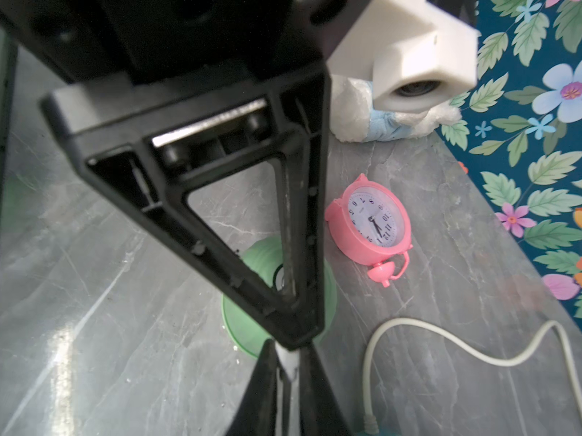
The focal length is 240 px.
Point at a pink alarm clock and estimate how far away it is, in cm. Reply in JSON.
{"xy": [368, 220], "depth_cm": 32.5}
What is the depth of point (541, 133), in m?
0.41
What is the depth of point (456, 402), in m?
0.28
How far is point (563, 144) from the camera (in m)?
0.38
